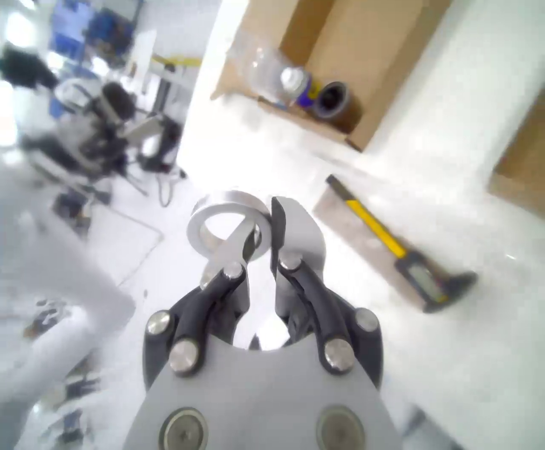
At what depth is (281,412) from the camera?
4.8 centimetres

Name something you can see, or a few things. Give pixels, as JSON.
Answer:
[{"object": "silver metal ring", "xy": [228, 231]}]

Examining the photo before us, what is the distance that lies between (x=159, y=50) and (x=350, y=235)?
4.432 meters

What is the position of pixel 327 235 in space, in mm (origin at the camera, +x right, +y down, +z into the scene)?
(100, 31, 351)

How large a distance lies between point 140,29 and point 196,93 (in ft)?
17.280

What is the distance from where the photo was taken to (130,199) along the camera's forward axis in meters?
3.308

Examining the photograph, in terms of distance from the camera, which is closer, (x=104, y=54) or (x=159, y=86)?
(x=159, y=86)

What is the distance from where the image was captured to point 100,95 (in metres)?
0.278

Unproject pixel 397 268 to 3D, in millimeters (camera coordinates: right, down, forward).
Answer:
(168, 67, 263)

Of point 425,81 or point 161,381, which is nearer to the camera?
point 161,381

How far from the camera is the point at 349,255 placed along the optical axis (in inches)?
12.72

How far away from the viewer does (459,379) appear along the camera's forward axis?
22.2 cm

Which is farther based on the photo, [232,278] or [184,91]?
[184,91]

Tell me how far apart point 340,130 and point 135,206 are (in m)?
3.630

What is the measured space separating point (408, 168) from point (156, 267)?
2.888 m

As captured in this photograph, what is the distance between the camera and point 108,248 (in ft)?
11.506

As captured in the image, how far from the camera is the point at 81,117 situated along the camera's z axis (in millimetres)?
242

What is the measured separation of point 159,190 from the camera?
2.704m
